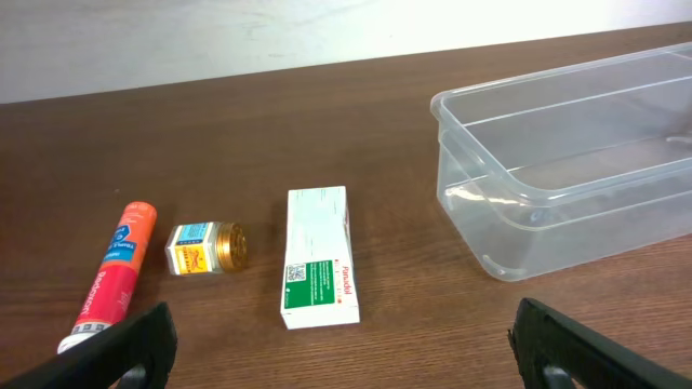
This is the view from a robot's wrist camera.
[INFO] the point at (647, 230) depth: 0.256 metres
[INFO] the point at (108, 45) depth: 0.541 metres
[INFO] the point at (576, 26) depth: 0.594 metres
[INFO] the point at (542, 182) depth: 0.336 metres
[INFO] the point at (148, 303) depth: 0.274 metres
